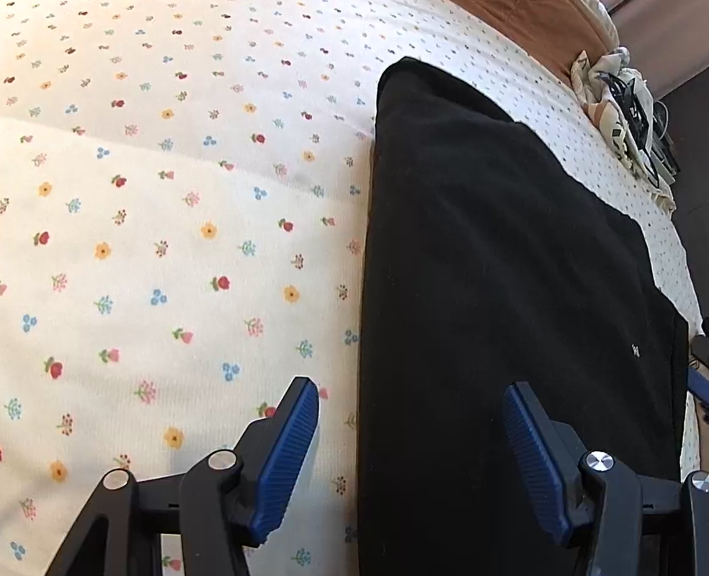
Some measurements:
1. Camera-to-white sheet seen at 130,216 range, in millimetres? Just the number.
147
2. How big is the depth gap between the black garment seen at 503,303 and pixel 186,480, in millimetres? Just the number.
62
3. Which of these is closer to the viewer: pixel 239,421 or pixel 312,217?
pixel 239,421
4. Pixel 351,550 — depth, in millimetres? Just the number.
135
5. Find the distance between pixel 242,246 and the camera. Use millimetres. Just the number.
169
